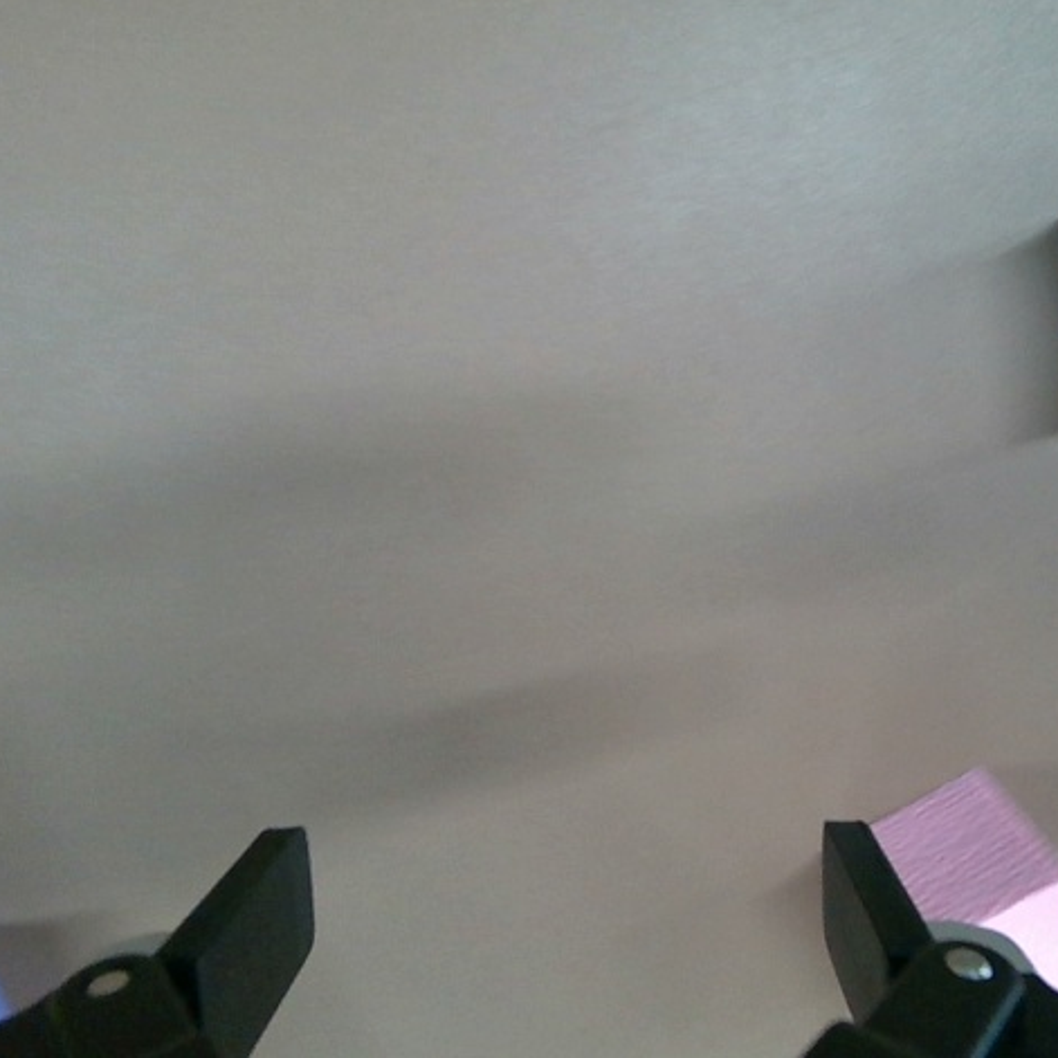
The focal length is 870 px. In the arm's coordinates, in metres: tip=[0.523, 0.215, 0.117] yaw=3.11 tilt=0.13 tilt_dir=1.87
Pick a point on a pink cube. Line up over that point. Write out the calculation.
Pink cube: at (1002, 868)
Spot straight below the gripper: (572, 619)
Offset right in the picture ~ 0.132 m
Offset up in the picture ~ -0.074 m
Picture right, in the arm's axes = (cos(yaw), sin(yaw)) = (cos(3.11), sin(3.11)) = (-1.000, 0.032)
Picture up, in the arm's axes = (-sin(yaw), cos(yaw)) = (-0.032, -1.000)
Move = offset right * picture right + offset up * picture up = 0.132 * (-1.000, 0.032) + (-0.074) * (-0.032, -1.000) = (-0.130, 0.078) m
Goal = tip + move = (0.523, 0.215) + (-0.130, 0.078) = (0.393, 0.293) m
Distance to move = sqrt((-0.130)**2 + 0.078**2) = 0.152 m
Lined up before the move (within 0.02 m)? 0.152 >= 0.02, so no
